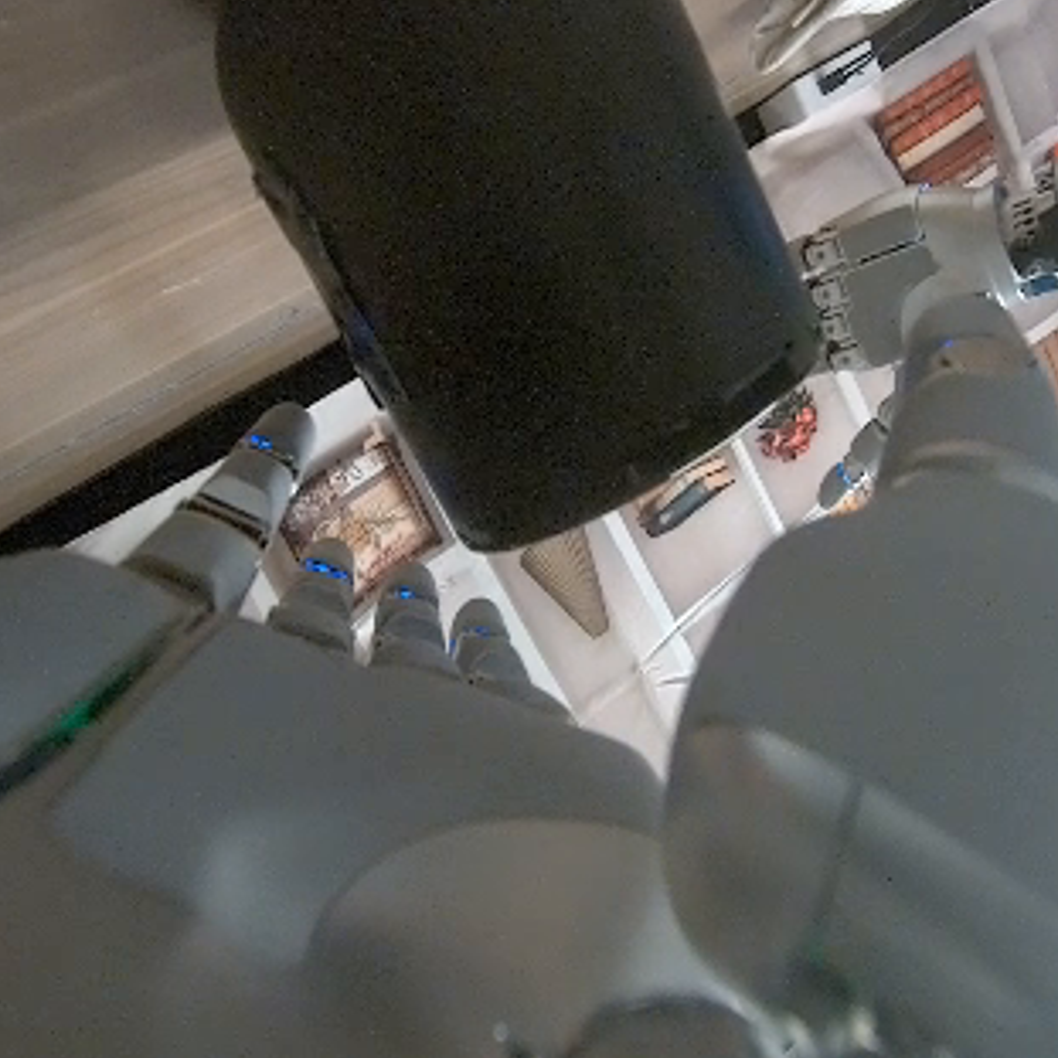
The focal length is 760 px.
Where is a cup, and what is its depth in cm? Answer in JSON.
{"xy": [494, 164], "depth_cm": 12.6}
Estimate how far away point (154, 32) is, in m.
0.147
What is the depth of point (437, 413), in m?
0.146
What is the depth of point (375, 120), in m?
0.128
